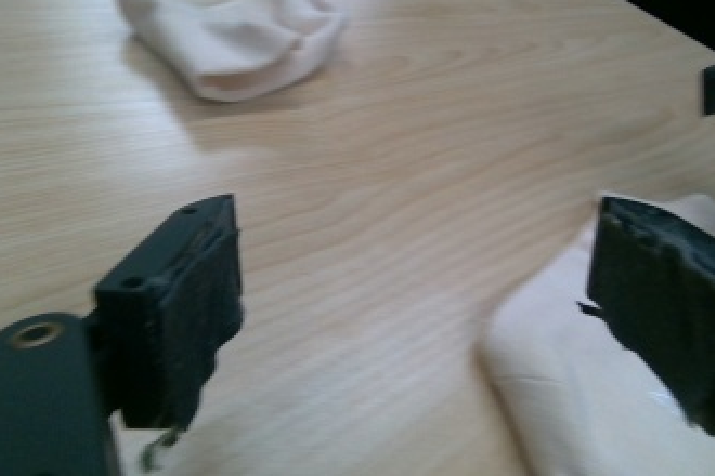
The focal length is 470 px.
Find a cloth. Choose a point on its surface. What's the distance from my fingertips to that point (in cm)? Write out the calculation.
Where the fingertips would meet: at (408, 247), depth ~ 11.4 cm
Cloth: at (241, 46), depth ~ 21.3 cm
Ahead = object depth - fingertip depth = 21.3 - 11.4 = 9.9 cm
Right of the fingertips ~ -6.7 cm
Down from the fingertips ~ -8.5 cm
Straight-line distance = sqrt(ahead**2 + right**2 + down**2) = sqrt(9.9**2 + (-6.7)**2 + (-8.5)**2) = 14.7 cm
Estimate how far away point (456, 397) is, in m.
0.15
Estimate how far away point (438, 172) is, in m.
0.22
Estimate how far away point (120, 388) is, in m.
0.07
